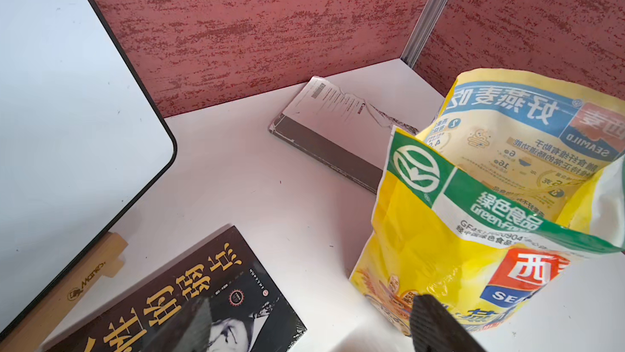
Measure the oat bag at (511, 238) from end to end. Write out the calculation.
Actual size: about 20.2 cm
Endpoints: (480, 329), (567, 82)
Size in the image = sqrt((567 - 480)^2 + (329 - 82)^2) = 262 px
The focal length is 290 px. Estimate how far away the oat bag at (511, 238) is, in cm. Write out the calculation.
Distance from the camera = focal length * actual size / size in the image = 290 * 20.2 / 262 = 22.4 cm
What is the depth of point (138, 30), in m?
0.380
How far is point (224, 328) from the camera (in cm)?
30.2
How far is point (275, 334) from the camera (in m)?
0.310
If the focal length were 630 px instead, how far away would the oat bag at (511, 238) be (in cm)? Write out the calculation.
Distance from the camera = focal length * actual size / size in the image = 630 * 20.2 / 262 = 48.6 cm
